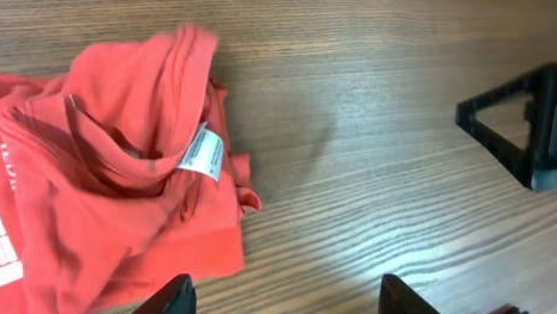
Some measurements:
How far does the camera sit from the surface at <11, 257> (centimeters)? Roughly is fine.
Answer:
Approx. 23 centimeters
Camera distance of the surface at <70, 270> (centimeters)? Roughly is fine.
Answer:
Approx. 23 centimeters
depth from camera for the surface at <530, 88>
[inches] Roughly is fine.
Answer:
Approx. 8 inches
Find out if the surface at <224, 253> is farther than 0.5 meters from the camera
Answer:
Nope
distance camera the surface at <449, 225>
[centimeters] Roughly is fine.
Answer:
Approx. 44 centimeters
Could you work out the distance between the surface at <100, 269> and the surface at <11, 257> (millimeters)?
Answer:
Approx. 49 millimeters
